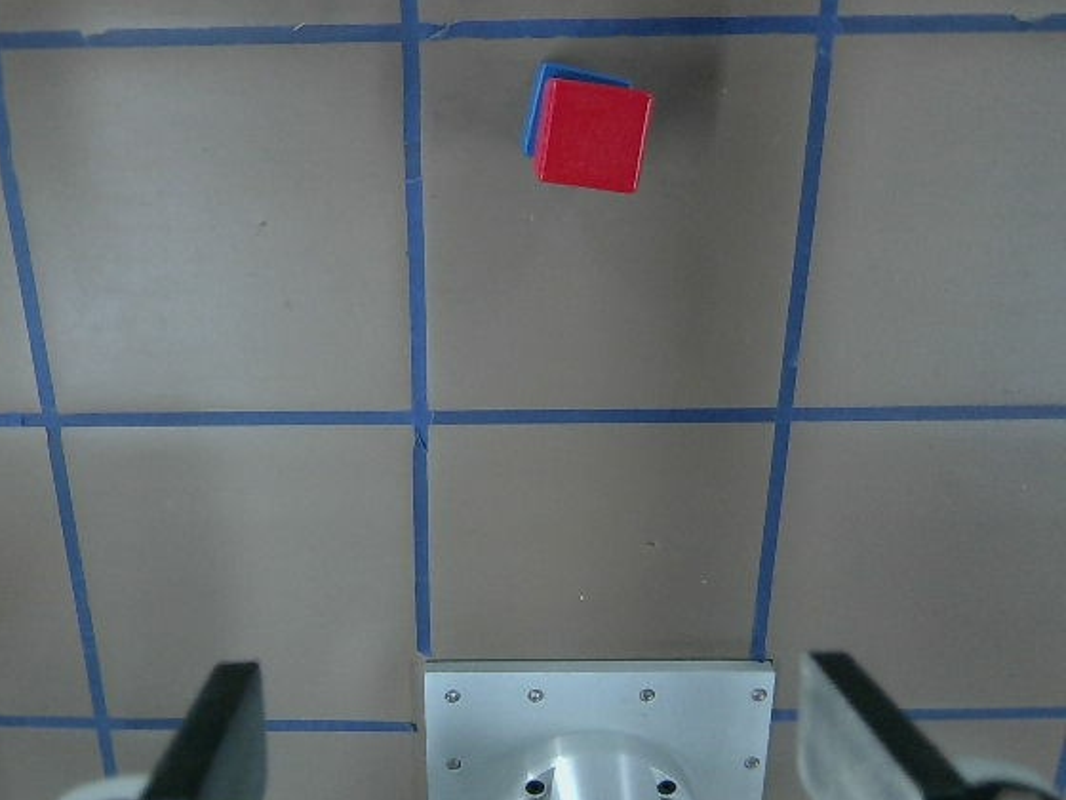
[INFO] grip width for the red block seen at column 594, row 124: 5 cm.
[INFO] the blue block seen at column 552, row 71 observed depth: 47 cm.
[INFO] the red block seen at column 594, row 124 z-depth: 43 cm.
